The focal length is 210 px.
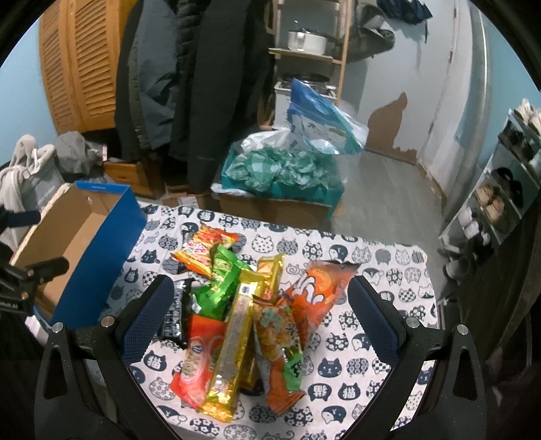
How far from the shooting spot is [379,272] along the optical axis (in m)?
0.362

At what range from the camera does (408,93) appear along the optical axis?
3.465 feet

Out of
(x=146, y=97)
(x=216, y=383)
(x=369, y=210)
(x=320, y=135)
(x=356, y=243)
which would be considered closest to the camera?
(x=216, y=383)

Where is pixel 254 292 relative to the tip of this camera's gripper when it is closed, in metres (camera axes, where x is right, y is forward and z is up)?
(-0.011, 0.145, -0.064)

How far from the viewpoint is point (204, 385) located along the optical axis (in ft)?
0.667

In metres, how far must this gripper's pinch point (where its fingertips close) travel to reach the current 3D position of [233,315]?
0.156

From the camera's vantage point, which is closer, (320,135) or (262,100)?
(320,135)

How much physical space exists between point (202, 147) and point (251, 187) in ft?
0.557

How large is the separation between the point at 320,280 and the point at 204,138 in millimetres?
432

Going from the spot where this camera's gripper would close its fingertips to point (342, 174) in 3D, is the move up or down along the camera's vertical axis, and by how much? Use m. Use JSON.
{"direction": "up", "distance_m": 0.146}

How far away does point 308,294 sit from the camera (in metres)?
0.274

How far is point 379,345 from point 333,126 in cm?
45.8

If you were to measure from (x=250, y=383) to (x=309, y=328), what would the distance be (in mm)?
115

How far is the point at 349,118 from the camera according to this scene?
0.367 meters

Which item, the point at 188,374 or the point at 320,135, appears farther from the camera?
the point at 320,135

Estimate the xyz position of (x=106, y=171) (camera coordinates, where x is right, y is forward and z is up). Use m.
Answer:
(-0.858, 0.893, 0.260)

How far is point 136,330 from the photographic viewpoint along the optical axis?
6.4cm

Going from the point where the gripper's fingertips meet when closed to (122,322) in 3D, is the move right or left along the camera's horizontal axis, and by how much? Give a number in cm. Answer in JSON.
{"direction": "left", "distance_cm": 5.6}

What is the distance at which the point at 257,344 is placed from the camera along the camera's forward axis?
22.6 cm

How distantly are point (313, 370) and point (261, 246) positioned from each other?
250mm

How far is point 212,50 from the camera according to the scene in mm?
381

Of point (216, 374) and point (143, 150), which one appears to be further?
point (143, 150)

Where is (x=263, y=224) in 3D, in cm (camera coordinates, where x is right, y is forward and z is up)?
(0.3, 42.2, -1.2)

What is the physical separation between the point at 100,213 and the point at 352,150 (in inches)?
25.40

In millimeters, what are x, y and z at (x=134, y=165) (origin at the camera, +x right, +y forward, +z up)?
(-605, 832, 255)

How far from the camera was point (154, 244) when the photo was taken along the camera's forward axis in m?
0.372

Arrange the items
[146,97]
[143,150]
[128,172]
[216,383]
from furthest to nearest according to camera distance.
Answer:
[128,172] → [143,150] → [146,97] → [216,383]
